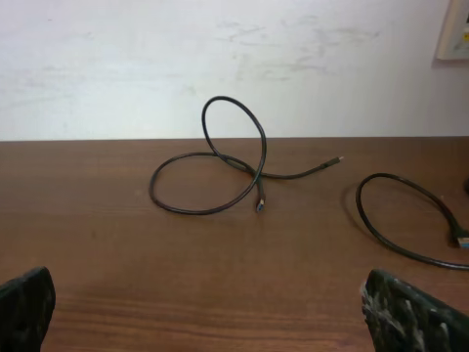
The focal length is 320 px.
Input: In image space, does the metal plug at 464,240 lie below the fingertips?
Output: no
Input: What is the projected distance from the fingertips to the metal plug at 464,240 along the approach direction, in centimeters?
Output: 20.7
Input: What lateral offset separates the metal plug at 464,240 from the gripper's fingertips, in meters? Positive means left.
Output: -0.271
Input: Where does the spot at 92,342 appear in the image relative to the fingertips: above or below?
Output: below
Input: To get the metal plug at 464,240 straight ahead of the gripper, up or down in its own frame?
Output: down
